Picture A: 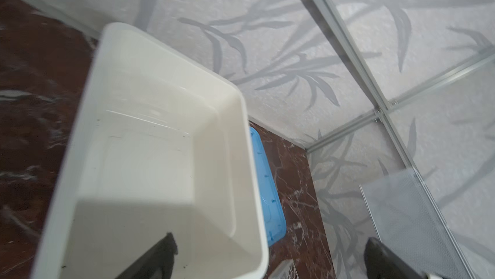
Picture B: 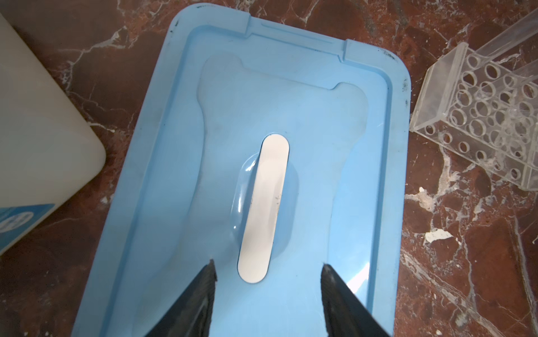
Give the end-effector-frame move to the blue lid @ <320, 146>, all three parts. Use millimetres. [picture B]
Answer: It needs 51 millimeters to the right, 26 millimeters up and 103 millimeters forward.
